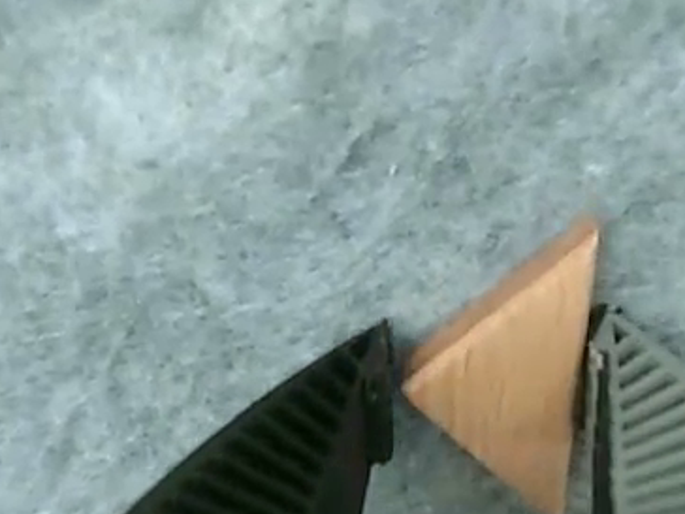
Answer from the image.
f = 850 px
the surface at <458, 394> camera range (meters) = 0.114
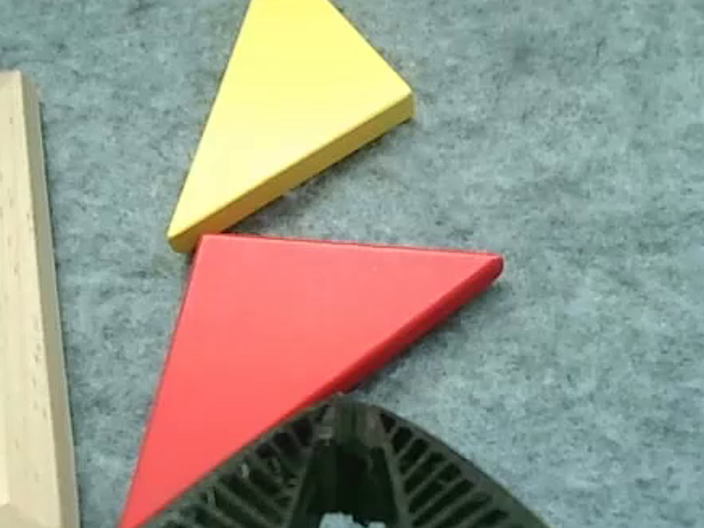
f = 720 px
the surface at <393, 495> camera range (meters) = 0.101
